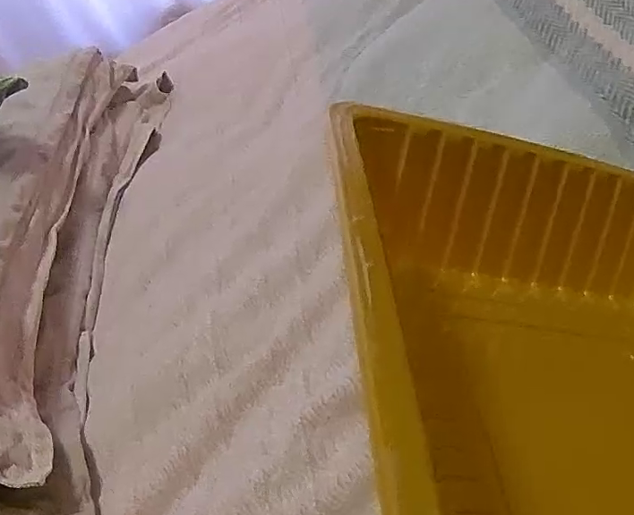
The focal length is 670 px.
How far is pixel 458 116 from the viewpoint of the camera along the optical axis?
0.53 m

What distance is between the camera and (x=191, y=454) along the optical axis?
40.4 centimetres

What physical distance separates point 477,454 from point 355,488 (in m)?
0.13

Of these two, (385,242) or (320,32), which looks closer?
(385,242)

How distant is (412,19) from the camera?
0.72 meters

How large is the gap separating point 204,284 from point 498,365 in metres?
0.32

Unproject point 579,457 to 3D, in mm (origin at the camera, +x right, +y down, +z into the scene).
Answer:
(92, 70, 215)

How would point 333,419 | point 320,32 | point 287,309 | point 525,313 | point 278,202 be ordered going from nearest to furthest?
point 525,313 → point 333,419 → point 287,309 → point 278,202 → point 320,32

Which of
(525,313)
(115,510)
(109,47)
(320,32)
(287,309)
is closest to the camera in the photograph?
(525,313)

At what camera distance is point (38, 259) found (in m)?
0.59

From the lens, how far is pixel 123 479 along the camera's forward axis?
1.380ft

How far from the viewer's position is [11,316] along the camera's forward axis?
50.8 centimetres

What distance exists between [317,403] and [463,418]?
157 millimetres

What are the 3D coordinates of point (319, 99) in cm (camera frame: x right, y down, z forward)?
(-0.2, -16.5, 68.8)

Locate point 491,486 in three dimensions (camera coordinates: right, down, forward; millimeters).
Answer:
(55, 73, 199)

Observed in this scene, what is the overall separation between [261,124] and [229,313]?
294 mm

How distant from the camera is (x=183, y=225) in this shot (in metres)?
0.63

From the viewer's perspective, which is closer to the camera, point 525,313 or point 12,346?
point 525,313

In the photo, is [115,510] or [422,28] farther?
[422,28]

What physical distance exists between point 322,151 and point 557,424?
40.8 centimetres

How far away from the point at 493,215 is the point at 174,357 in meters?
0.28

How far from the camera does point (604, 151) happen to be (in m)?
0.42

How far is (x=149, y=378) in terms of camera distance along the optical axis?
18.92 inches
